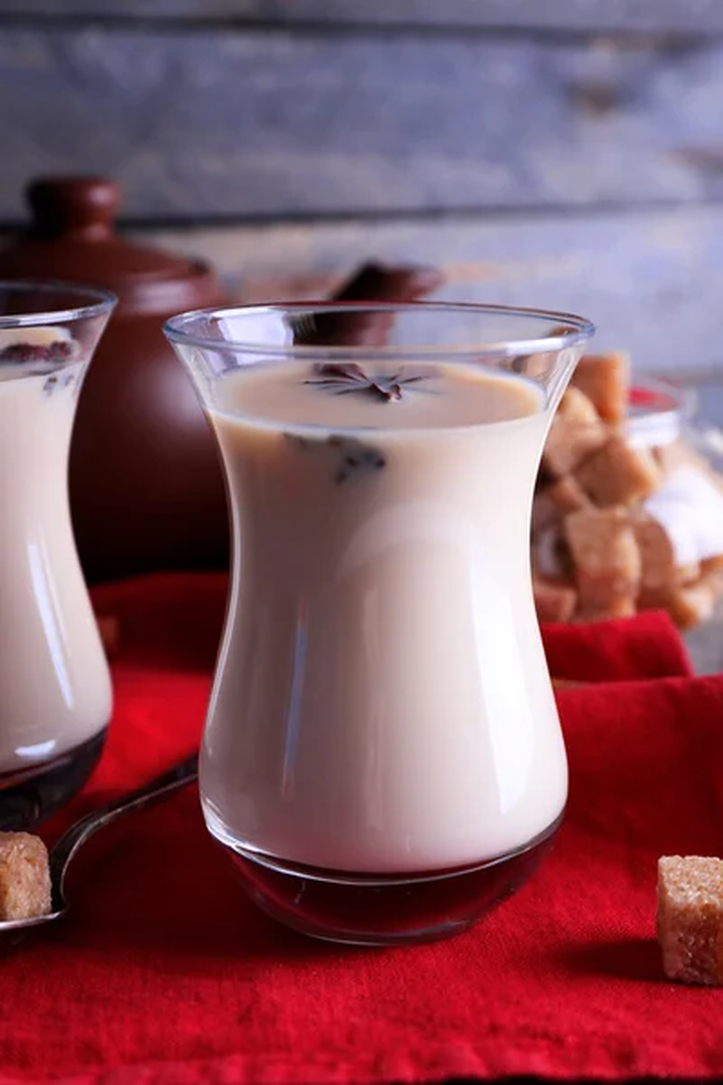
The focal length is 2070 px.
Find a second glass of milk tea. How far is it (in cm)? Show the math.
Position in the image: (378, 608)
Edge pixels: (378, 304), (384, 939)
Size in pixels = sqrt((384 - 378)^2 + (939 - 304)^2) = 635 px
Physical size ≈ 9.1 cm
Depth = focal length * physical size / size in pixels = 2070 * 9.1 / 635 = 29.7 cm
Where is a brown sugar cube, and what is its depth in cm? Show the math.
Position in the image: (604, 559)
Edge pixels: (595, 509), (613, 613)
Size in pixels = sqrt((613 - 595)^2 + (613 - 509)^2) = 106 px
Physical size ≈ 2.2 cm
Depth = focal length * physical size / size in pixels = 2070 * 2.2 / 106 = 43.0 cm
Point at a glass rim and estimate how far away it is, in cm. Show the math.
Position in the image: (384, 351)
Edge pixels: (163, 330), (593, 333)
Size in pixels = sqrt((593 - 163)^2 + (333 - 330)^2) = 430 px
Physical size ≈ 6.1 cm
Depth = focal length * physical size / size in pixels = 2070 * 6.1 / 430 = 29.4 cm
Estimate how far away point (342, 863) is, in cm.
29.6
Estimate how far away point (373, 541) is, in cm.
29.3
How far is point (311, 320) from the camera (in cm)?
31.8
